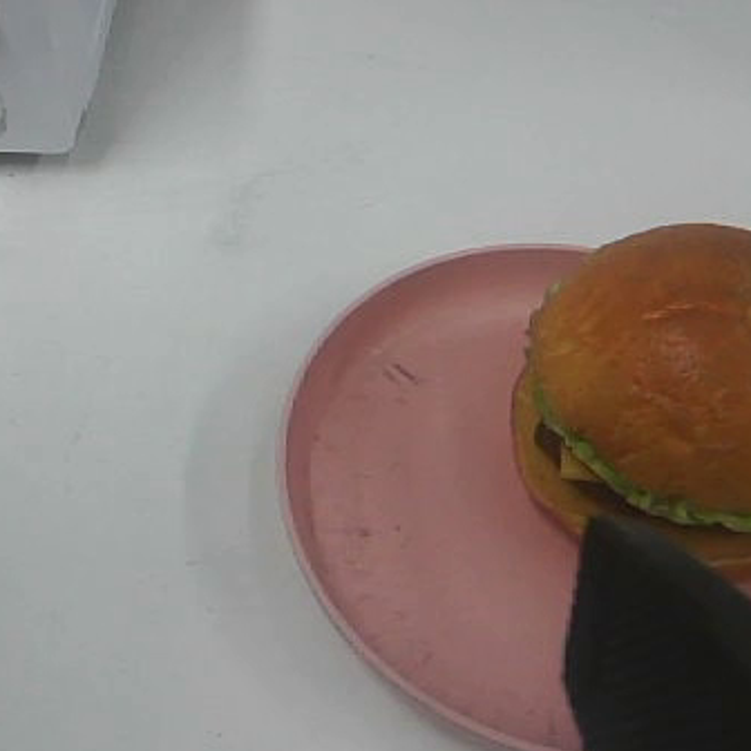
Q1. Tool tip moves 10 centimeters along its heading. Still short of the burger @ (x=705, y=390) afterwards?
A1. yes

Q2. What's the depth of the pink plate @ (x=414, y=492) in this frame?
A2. It's 41.3 centimeters away.

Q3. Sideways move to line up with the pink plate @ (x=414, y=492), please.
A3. 6.3 centimeters to the right, roughly.

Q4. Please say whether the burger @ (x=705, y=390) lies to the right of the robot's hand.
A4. yes

